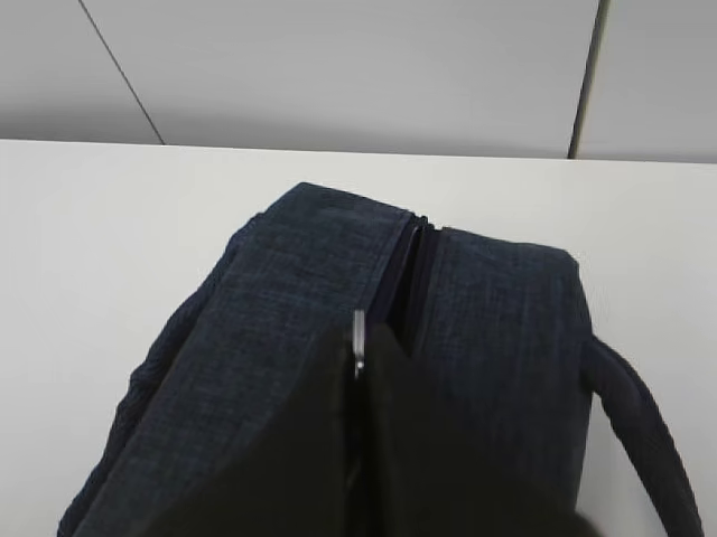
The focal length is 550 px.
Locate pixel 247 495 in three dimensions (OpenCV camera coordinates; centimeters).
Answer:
(-1.3, 2.8, 6.2)

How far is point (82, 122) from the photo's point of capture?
60.1 centimetres

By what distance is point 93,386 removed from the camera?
385mm

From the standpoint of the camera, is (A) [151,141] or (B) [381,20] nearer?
(B) [381,20]

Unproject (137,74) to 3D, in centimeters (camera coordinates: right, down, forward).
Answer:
(-20.9, -16.3, 51.8)

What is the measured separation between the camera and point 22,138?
25.75 inches

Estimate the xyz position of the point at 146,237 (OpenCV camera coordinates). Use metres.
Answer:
(-0.179, -0.009, 0.461)

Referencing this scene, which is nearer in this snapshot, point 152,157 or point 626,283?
point 626,283

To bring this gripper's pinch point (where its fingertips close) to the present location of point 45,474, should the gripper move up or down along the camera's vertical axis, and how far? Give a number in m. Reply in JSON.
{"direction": "down", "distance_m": 0.119}

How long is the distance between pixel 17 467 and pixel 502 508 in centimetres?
39.8

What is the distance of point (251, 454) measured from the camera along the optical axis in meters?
0.072

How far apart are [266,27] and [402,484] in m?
0.431

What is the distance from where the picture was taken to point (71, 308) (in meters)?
0.429

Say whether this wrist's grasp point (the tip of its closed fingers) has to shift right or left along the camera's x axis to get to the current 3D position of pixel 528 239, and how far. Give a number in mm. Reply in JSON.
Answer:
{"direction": "right", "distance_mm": 123}

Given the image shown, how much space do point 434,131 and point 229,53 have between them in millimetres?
187

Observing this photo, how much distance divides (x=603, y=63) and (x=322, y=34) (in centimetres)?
20.7

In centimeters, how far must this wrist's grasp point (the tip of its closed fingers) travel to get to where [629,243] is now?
32.5

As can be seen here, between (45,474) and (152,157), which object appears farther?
(152,157)

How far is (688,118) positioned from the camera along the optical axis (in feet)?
1.321

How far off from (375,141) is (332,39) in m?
0.106

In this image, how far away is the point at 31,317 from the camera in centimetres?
43.0

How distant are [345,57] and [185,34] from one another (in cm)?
14.0

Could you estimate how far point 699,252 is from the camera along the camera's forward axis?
37.0cm

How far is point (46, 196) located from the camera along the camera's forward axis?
20.16 inches

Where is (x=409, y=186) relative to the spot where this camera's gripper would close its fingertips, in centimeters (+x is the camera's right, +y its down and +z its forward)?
(4.1, -7.7, 33.0)
